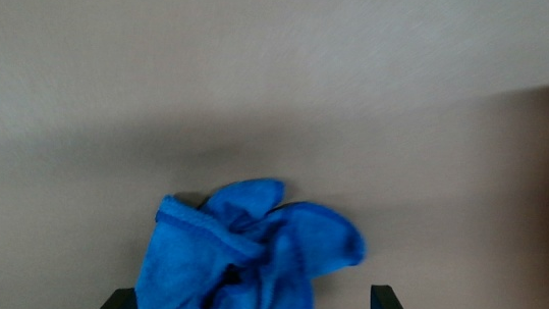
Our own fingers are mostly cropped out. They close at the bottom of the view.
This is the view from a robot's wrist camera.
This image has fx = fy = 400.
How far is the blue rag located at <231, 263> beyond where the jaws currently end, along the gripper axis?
about 1.6 inches
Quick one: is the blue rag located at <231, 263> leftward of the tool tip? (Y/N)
Y
